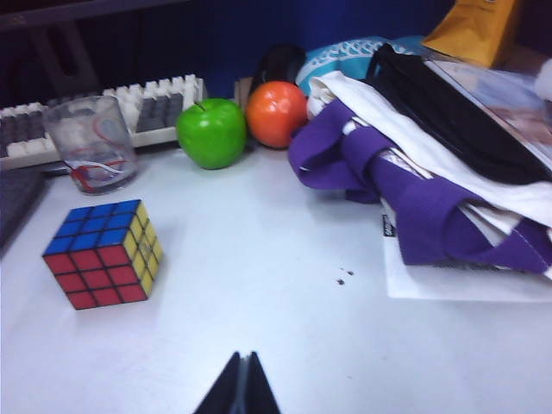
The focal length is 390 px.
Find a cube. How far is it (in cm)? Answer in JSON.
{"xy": [102, 256], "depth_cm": 27.3}
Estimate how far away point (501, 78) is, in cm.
42.2
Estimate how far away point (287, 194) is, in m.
0.398
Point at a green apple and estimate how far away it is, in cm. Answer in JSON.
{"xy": [211, 125], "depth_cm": 42.3}
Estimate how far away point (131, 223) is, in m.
0.289
